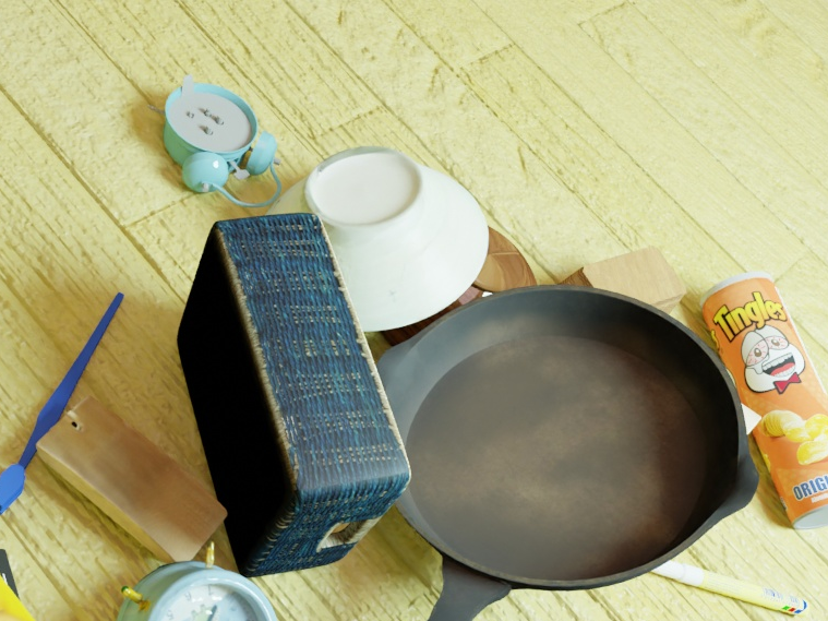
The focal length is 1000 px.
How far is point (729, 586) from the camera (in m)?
0.739
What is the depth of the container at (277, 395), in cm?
62.1
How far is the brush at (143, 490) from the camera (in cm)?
62.1
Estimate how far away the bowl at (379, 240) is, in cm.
73.3
